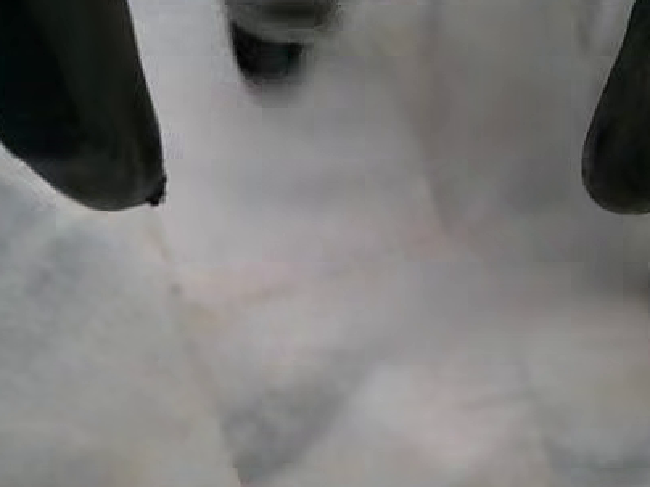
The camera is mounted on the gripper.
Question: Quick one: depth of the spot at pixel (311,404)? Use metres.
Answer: 0.632 m

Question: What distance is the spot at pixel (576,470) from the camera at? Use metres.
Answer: 0.663 m

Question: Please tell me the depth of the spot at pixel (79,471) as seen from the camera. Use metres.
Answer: 0.616 m

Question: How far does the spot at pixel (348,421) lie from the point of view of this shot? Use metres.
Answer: 0.634 m

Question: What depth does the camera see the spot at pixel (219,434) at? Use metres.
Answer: 0.626 m

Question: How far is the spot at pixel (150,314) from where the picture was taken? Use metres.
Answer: 0.608 m

